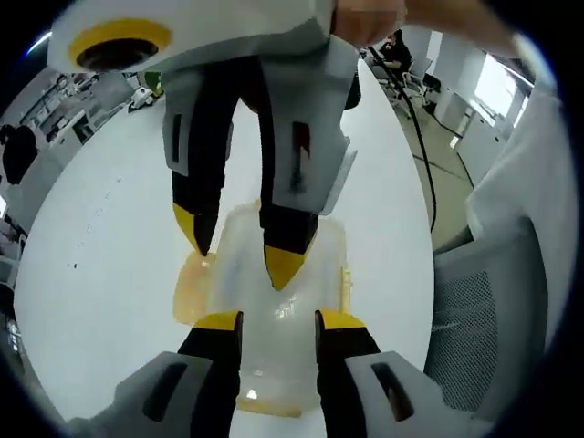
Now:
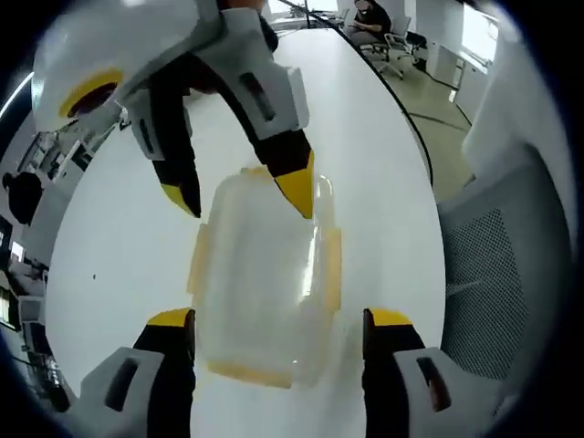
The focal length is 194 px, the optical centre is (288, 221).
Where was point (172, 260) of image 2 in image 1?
[166, 271]
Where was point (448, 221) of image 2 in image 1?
[442, 273]
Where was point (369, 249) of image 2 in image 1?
[370, 293]
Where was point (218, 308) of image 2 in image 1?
hidden
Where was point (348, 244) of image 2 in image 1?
[352, 286]
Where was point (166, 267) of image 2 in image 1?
[159, 277]
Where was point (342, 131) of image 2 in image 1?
[358, 172]
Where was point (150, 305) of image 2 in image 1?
[135, 313]
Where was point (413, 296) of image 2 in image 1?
[404, 338]
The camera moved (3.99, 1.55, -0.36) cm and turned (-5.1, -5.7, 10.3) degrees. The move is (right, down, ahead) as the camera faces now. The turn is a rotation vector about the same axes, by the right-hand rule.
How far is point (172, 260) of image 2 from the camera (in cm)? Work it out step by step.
Match in image 1: (166, 271)
Lens distortion: too large to triangulate
Depth ≈ 23.1 cm
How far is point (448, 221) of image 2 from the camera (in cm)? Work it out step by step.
Match in image 1: (442, 273)
Lens distortion: too large to triangulate
Depth ≈ 19.5 cm
